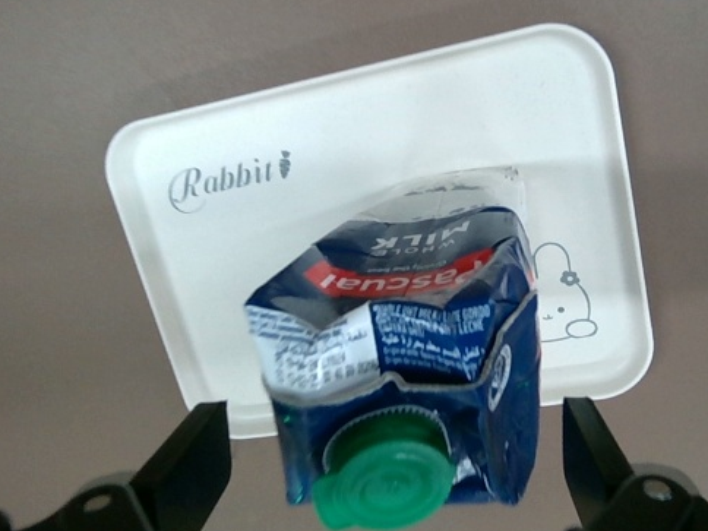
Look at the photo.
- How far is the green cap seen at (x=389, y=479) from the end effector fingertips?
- ~3 cm.
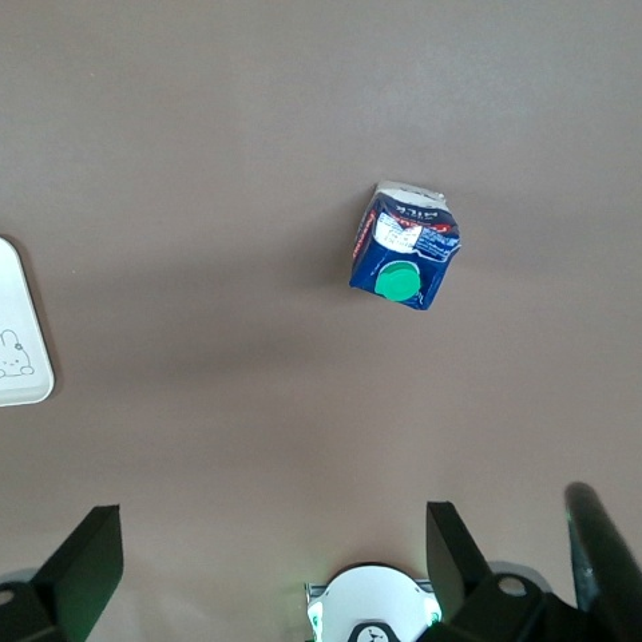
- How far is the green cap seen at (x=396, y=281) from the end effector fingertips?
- ~26 cm.
